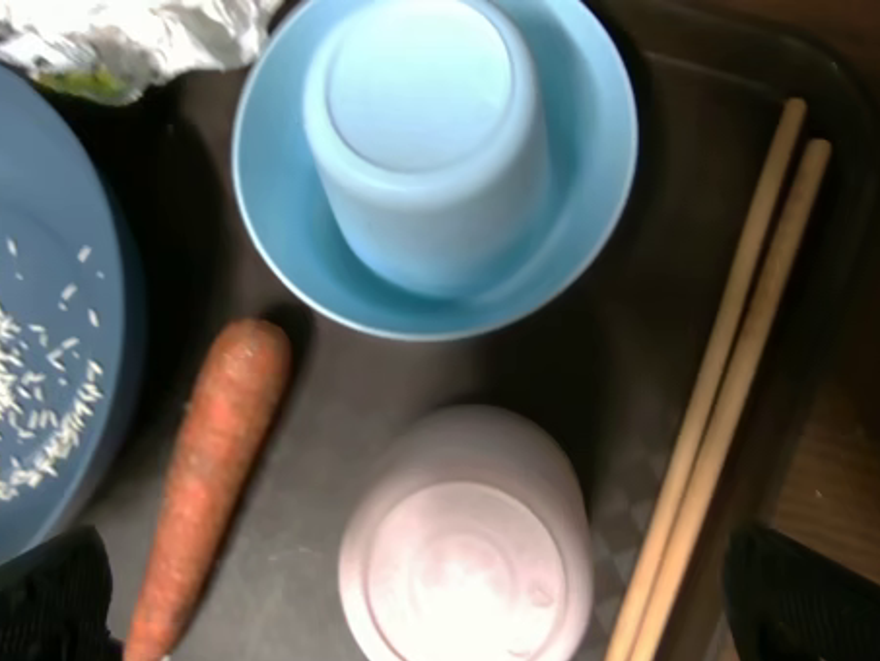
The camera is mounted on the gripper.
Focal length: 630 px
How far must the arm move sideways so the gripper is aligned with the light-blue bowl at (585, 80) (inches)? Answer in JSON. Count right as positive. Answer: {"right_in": 2.1}
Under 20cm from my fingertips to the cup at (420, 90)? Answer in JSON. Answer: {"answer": true}
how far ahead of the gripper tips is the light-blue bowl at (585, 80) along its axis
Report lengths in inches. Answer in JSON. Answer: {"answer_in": 5.2}
